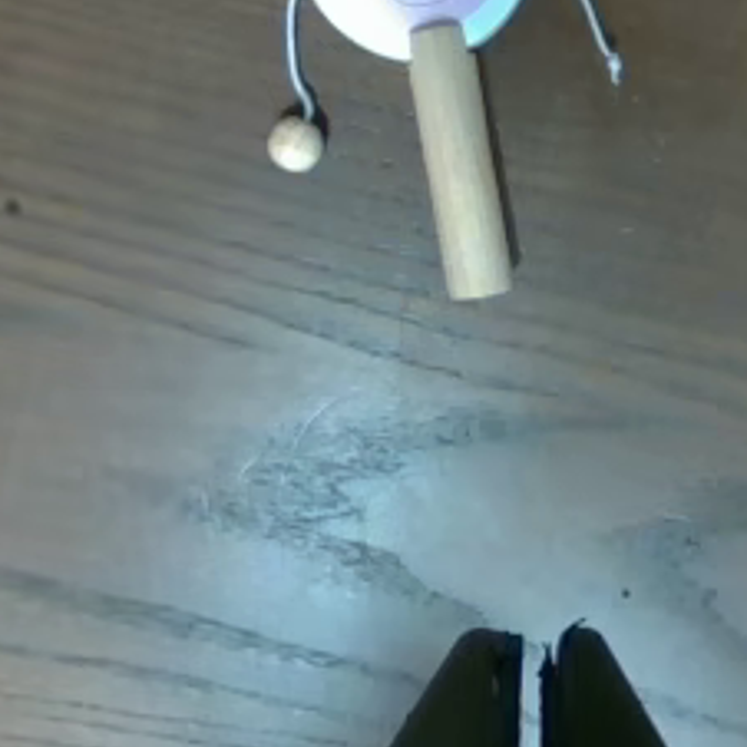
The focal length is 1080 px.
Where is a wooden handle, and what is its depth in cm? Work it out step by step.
Location: (444, 61)
Opposite edges: (436, 28), (482, 295)
Apparent size = sqrt((482 - 436)**2 + (295 - 28)**2) = 271 px
True size ~ 5.8 cm
Depth = focal length * true size / apparent size = 1080 * 5.8 / 271 = 23.1 cm
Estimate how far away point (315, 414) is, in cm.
25.7
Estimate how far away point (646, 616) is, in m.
0.269
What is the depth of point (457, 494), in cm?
26.2
